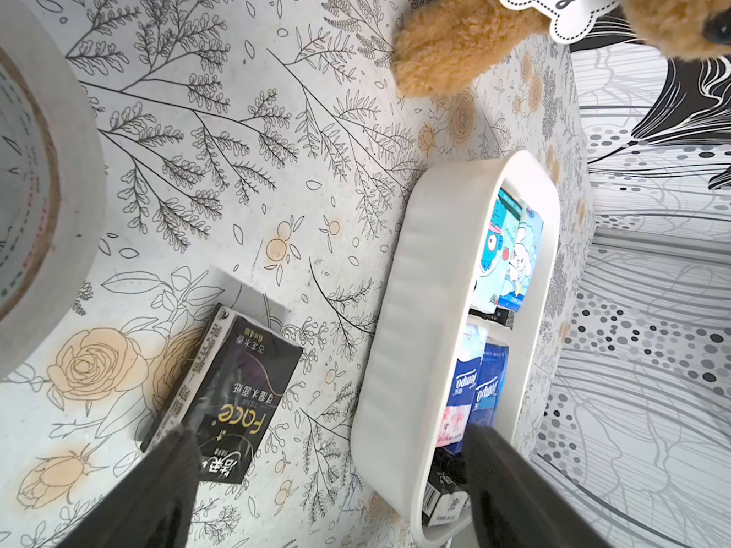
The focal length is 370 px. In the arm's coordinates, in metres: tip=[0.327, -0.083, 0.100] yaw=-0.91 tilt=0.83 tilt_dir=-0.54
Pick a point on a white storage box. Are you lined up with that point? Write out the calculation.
White storage box: pixel (455, 193)
Where the gripper would land if lowered straight down: (170, 329)
Error right in the image ≈ 0.164 m
Error up in the image ≈ 0.045 m
Image right, in the arm's axes = (cos(yaw), sin(yaw)) = (cos(-0.91), sin(-0.91)) = (0.614, -0.790)
Image up, in the arm's axes = (-sin(yaw), cos(yaw)) = (0.790, 0.614)
Move = error right × image right + error up × image up = 0.164 × (0.614, -0.790) + 0.045 × (0.790, 0.614) = (0.136, -0.102) m
Goal = tip + move = (0.327, -0.083) + (0.136, -0.102) = (0.463, -0.185) m
Length of the move = √(0.136² + (-0.102)²) = 0.170 m
Lined up (within 0.02 m)? 0.170 ≥ 0.02, so no
